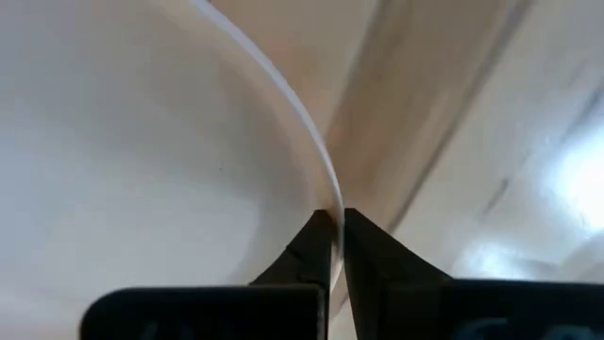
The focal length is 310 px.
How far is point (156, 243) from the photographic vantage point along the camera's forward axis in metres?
0.129

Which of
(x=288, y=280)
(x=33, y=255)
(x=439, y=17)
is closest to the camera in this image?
(x=288, y=280)

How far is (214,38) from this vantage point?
85 mm

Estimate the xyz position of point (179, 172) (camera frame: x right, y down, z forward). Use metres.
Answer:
(-0.046, 0.001, 0.110)

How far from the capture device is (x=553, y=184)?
11.9 centimetres

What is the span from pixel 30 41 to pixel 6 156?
0.045m

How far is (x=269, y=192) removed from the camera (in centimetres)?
11.4

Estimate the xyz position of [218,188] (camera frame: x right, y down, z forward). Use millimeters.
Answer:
(-33, 7, 114)

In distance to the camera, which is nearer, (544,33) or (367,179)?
(544,33)

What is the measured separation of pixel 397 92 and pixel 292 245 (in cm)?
5.7

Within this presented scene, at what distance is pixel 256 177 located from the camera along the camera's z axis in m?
0.111

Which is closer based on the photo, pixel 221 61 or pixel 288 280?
pixel 288 280

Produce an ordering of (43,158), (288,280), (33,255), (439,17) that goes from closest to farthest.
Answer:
(288,280) < (439,17) < (43,158) < (33,255)

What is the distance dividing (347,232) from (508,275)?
0.376 feet

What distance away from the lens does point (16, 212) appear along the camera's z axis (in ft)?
0.389

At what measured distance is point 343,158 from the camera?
109 mm

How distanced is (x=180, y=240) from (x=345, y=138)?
0.266ft

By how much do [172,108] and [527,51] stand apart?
0.109 meters

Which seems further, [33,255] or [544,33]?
[33,255]

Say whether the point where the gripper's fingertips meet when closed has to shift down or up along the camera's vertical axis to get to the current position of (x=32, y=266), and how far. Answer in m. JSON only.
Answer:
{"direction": "down", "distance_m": 0.024}

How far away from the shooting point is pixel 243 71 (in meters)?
0.090

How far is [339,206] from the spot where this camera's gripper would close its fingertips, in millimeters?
6

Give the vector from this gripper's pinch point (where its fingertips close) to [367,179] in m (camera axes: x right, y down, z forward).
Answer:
(0.012, -0.015, 0.006)

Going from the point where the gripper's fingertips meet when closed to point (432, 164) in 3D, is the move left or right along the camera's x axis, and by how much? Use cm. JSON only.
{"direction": "right", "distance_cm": 3.5}

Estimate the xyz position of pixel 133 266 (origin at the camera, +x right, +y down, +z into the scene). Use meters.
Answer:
(-0.078, 0.043, 0.137)

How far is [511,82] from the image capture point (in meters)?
0.094

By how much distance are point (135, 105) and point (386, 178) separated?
8.9 cm
